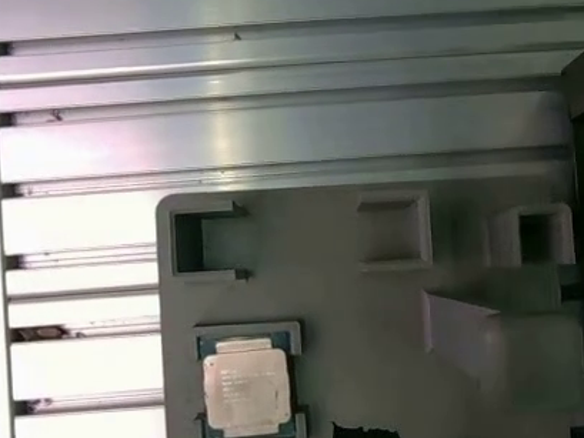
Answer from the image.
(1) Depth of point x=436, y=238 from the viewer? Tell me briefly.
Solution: The image puts point x=436, y=238 at a depth of 30.3 centimeters.
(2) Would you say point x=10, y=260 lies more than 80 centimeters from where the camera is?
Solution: No.
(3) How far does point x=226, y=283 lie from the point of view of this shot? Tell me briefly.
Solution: By my estimate, point x=226, y=283 is 30.6 centimeters from the camera.
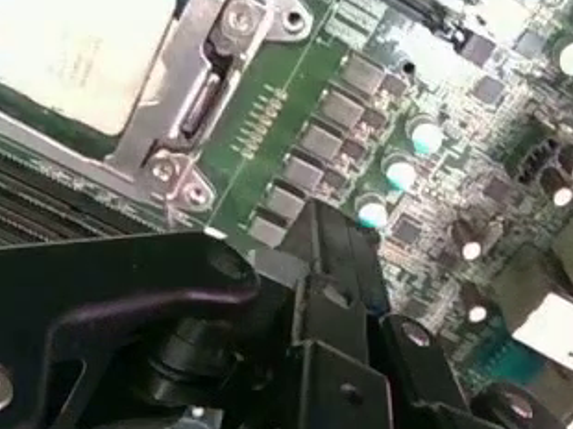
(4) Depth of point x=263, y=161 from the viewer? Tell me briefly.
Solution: The image puts point x=263, y=161 at a depth of 21.2 centimeters.
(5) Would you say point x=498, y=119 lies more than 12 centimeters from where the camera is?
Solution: Yes.
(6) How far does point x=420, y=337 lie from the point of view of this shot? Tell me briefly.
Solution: By my estimate, point x=420, y=337 is 12.9 centimeters from the camera.
